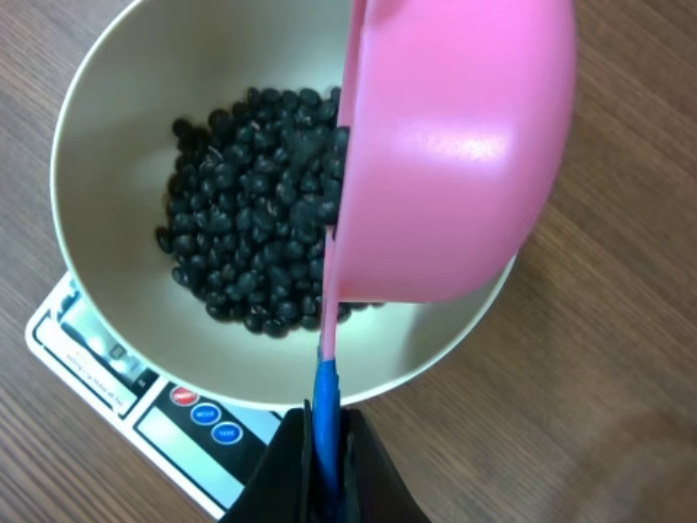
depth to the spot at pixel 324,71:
8.7 inches
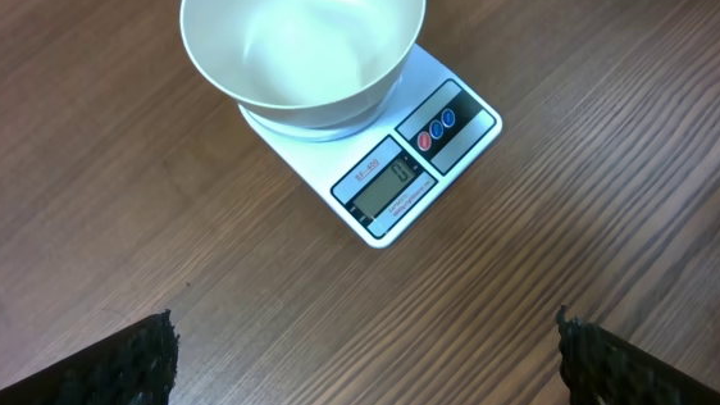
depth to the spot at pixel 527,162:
13.4 inches
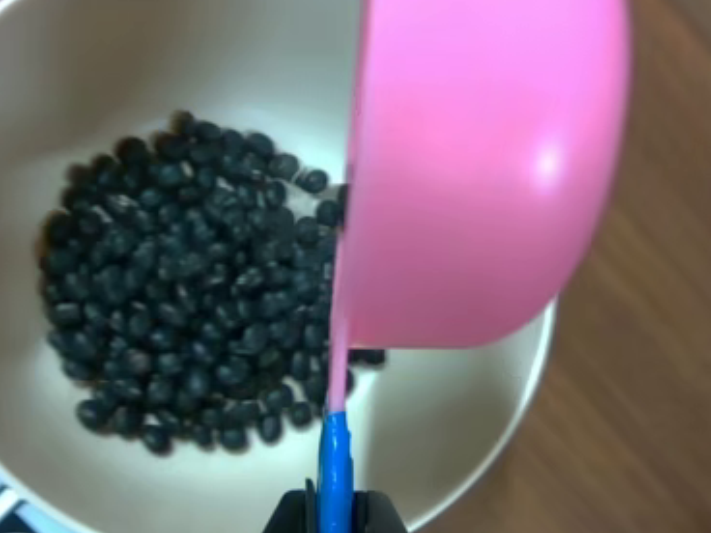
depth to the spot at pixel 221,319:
7.7 inches
